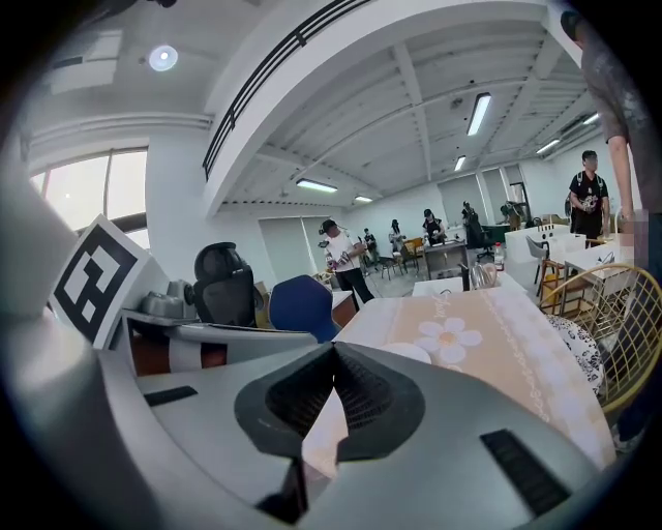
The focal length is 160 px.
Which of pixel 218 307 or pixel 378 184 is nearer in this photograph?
pixel 218 307

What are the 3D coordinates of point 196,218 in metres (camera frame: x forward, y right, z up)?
(2.426, -2.709, 0.896)

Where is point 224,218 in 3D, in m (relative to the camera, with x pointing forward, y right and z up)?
(2.906, -2.343, 0.981)

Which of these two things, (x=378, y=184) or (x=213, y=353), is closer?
(x=213, y=353)

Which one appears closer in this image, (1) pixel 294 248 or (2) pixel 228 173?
(2) pixel 228 173

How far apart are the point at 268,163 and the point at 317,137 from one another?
880 mm

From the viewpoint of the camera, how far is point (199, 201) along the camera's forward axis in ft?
8.068

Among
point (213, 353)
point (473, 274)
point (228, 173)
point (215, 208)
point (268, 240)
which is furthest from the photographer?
point (268, 240)

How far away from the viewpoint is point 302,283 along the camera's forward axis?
1.046 meters

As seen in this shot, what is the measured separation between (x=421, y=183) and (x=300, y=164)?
3.957 m

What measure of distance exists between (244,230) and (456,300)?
3.837m

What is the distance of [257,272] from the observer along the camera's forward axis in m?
3.427

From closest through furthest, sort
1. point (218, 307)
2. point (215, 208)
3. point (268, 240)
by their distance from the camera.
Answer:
point (218, 307) < point (215, 208) < point (268, 240)

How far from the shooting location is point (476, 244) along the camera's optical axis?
3.080 meters

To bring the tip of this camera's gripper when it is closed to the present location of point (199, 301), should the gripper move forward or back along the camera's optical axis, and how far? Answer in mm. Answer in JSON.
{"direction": "forward", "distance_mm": 393}

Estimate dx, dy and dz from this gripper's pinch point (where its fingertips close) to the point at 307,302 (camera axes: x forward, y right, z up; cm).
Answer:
(89.9, -16.4, -20.1)

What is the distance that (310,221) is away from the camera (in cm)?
481.0

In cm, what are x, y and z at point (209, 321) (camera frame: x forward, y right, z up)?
(53.4, -52.2, -24.0)

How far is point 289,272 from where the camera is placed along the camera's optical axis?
4134 millimetres

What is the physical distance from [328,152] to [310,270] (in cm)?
327.2

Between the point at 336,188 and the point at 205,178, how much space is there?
293.6 cm

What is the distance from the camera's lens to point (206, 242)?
2.590 m

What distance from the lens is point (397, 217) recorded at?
457.9cm

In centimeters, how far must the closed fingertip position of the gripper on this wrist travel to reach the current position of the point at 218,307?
72.0

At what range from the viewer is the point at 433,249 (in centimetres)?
274.9

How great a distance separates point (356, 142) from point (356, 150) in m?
0.270

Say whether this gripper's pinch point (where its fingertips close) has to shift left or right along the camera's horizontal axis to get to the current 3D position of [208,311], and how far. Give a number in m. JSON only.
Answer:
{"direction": "left", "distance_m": 0.509}
